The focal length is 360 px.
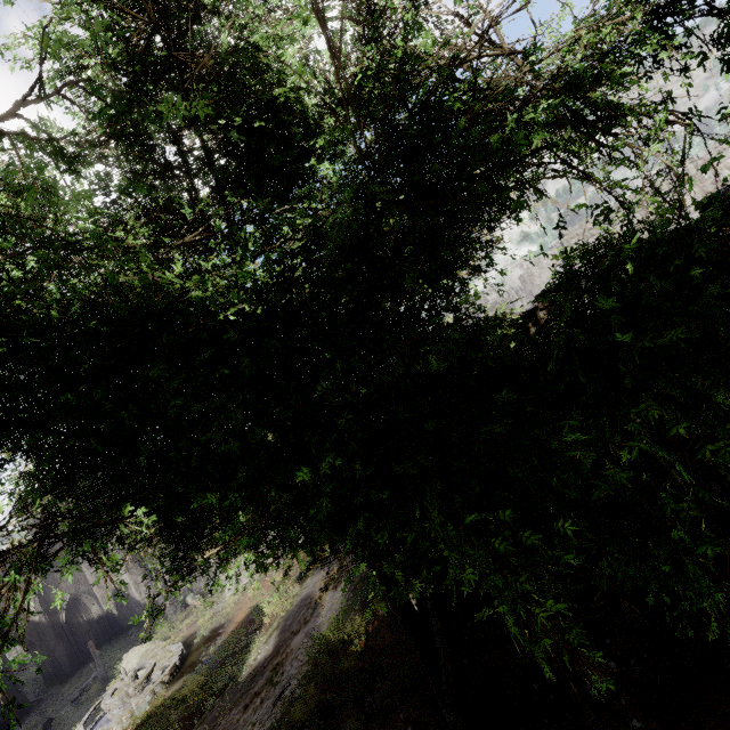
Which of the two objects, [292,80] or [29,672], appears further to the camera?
[29,672]

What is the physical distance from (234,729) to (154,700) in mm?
6356

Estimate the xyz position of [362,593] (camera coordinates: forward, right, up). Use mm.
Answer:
(13477, -105, -8444)

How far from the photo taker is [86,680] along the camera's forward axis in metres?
21.9

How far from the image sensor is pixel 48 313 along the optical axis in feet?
8.85

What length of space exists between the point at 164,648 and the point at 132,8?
898 inches

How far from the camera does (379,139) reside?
87.6 inches

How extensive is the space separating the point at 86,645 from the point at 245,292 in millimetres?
38150

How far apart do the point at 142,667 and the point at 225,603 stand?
13.8ft

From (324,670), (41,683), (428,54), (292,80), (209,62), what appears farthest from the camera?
(41,683)

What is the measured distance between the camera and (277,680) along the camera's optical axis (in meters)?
11.4

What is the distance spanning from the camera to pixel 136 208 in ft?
16.2

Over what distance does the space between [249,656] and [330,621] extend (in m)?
3.55

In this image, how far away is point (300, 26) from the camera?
2.91 metres

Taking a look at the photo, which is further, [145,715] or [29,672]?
[29,672]

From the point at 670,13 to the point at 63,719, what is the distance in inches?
1197

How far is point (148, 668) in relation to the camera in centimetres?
1548

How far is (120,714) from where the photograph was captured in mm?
13672

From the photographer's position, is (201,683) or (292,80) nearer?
(292,80)

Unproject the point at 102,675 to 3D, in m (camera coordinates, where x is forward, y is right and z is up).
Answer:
(18.45, -13.29, -15.71)

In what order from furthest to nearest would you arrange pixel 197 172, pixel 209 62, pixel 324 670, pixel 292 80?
pixel 324 670 > pixel 197 172 > pixel 209 62 > pixel 292 80

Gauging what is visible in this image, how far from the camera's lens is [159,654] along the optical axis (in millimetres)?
17094

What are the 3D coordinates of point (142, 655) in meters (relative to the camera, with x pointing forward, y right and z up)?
(18.38, -11.23, -14.61)
